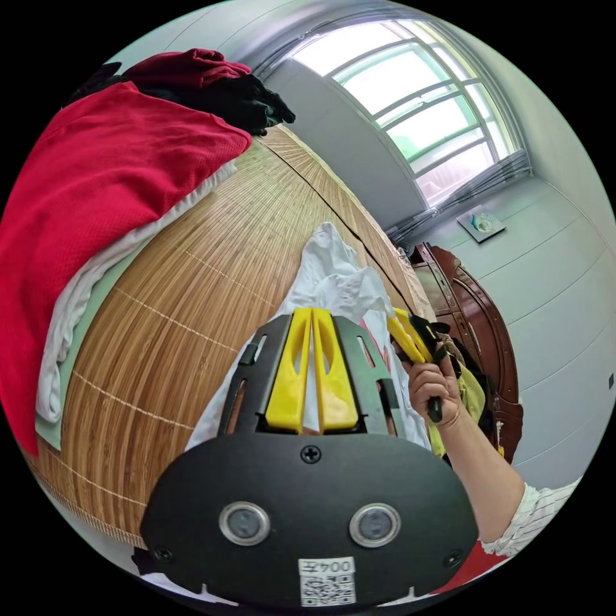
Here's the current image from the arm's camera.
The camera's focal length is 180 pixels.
<question>For this image, determine the depth of point x=158, y=231.</question>
<answer>about 5.0 in</answer>
<question>distance from camera to point x=434, y=199?</question>
<answer>about 84.1 in</answer>
<question>Determine whether point x=437, y=248 or point x=197, y=339 is closer to the camera.</question>
<answer>point x=197, y=339</answer>
<question>Along the viewing direction, how far away is point x=186, y=393?</question>
<answer>about 4.8 in</answer>
<question>40 in: is point x=385, y=226 farther than that from the camera? Answer yes or no.</question>
<answer>yes</answer>
<question>What's the z-distance of point x=249, y=221 from the camera?</question>
<answer>about 10.6 in</answer>
<question>How far apart are point x=158, y=231 and point x=249, y=221 in real space, point to point?</question>
<answer>about 6.5 in</answer>
